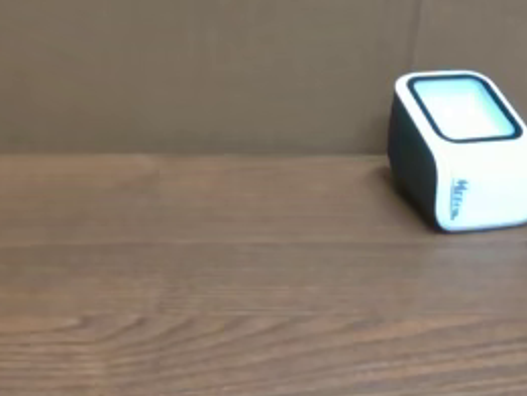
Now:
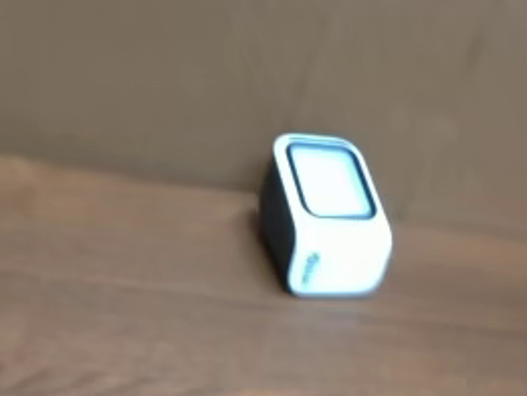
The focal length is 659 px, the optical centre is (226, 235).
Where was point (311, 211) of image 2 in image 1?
[448, 137]
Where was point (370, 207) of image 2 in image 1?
[514, 127]
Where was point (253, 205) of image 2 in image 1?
[383, 162]
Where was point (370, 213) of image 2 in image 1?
[515, 132]
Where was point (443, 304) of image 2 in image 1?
out of view
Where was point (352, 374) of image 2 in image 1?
out of view
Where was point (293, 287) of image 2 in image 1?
[443, 223]
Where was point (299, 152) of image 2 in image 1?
[423, 85]
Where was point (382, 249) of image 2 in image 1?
out of view
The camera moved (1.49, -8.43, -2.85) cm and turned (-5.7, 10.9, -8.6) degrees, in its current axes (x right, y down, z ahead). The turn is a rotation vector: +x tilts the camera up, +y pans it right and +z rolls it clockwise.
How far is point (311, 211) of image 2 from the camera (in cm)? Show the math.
Match in image 1: (448, 137)
Lens distortion: small
Corrected for the turn = (448, 137) rotated by (5.7, -10.9, 8.6) degrees = (335, 99)
Disparity in y = 99 - 211 = -112 px
Pixels from centre = 99 - 235 = -136 px
Depth = (focal length * move down - pixels from centre * move ahead) / disparity = (659 * (-8.43) - (-136) * (-2.85)) / (-112) = (-5555.37 - 387.6) / (-112) = -5942.97 / (-112) = 53.1 cm
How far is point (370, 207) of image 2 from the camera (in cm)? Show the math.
Match in image 1: (514, 127)
Lens distortion: small
Corrected for the turn = (514, 127) rotated by (5.7, -10.9, 8.6) degrees = (395, 101)
Disparity in y = 101 - 207 = -106 px
Pixels from centre = 101 - 235 = -134 px
Depth = (focal length * move down - pixels from centre * move ahead) / disparity = (659 * (-8.43) - (-134) * (-2.85)) / (-106) = (-5555.37 - 381.9) / (-106) = -5937.27 / (-106) = 56.0 cm
